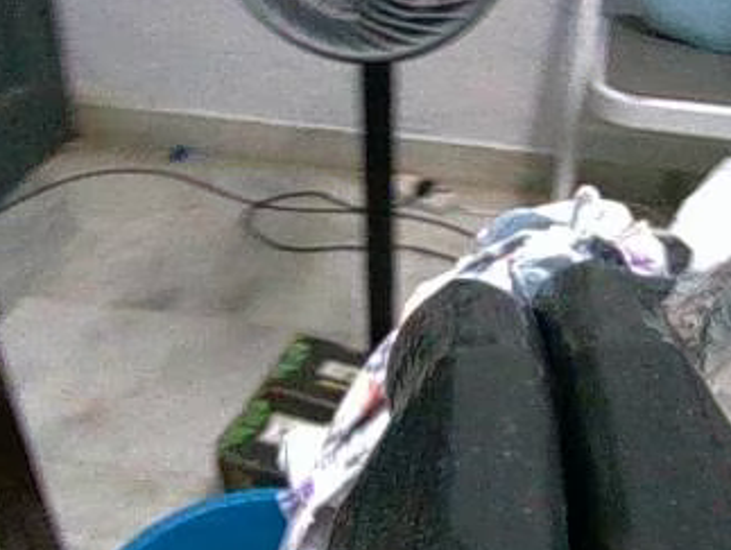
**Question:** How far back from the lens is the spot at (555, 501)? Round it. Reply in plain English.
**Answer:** The camera is 6cm from the spot at (555, 501).

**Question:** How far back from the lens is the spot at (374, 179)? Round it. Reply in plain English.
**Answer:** The camera is 96cm from the spot at (374, 179).

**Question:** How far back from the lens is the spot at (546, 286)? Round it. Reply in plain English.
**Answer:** The camera is 9cm from the spot at (546, 286).

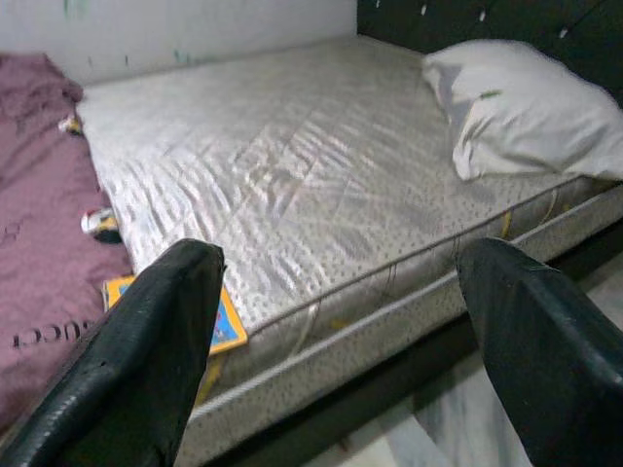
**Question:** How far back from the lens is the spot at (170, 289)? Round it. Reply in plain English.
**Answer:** The camera is 7cm from the spot at (170, 289).

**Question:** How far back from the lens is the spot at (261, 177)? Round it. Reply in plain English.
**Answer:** The camera is 86cm from the spot at (261, 177).

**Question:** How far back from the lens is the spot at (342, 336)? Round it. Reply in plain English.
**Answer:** The camera is 60cm from the spot at (342, 336).

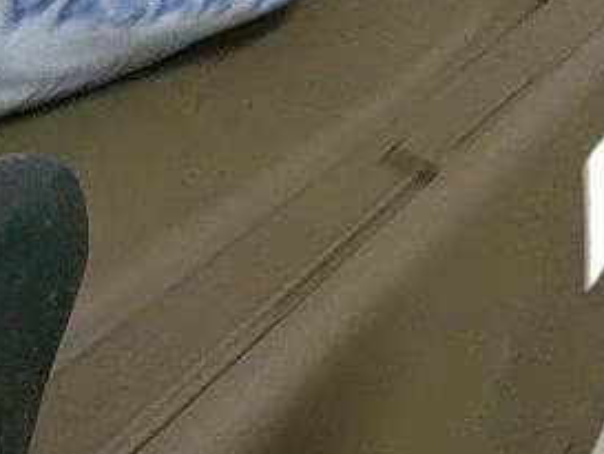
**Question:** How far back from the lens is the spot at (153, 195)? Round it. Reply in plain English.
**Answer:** The camera is 22cm from the spot at (153, 195).

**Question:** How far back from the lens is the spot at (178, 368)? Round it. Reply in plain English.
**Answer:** The camera is 18cm from the spot at (178, 368).

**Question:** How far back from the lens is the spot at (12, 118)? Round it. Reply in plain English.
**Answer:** The camera is 24cm from the spot at (12, 118).

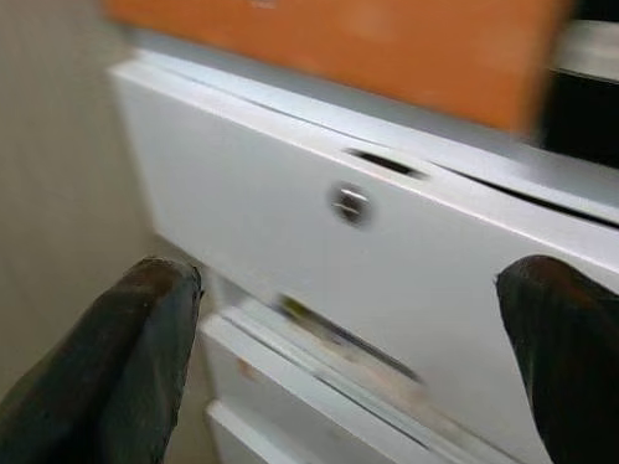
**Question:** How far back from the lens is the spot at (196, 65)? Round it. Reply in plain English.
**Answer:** The camera is 30cm from the spot at (196, 65).

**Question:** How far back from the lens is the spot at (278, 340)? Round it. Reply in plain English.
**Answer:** The camera is 46cm from the spot at (278, 340).

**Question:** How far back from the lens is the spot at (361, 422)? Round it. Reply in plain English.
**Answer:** The camera is 42cm from the spot at (361, 422).

